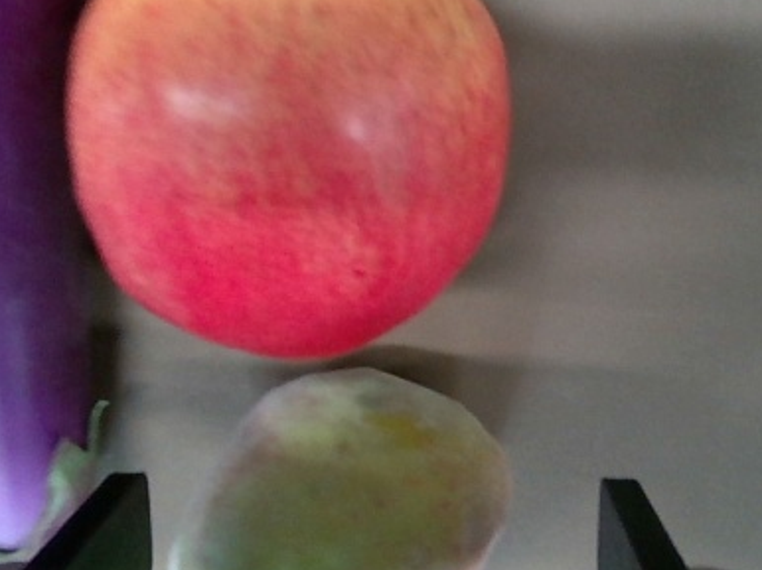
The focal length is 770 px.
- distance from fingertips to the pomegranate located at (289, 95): 9.9 cm
